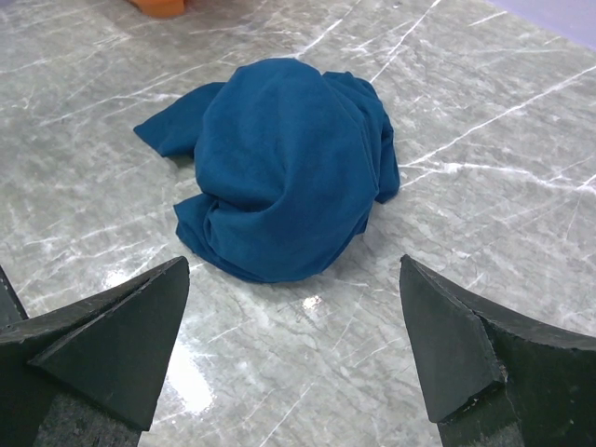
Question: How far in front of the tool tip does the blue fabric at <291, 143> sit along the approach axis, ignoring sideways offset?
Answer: 0.146 m

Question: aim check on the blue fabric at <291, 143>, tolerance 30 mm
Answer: no

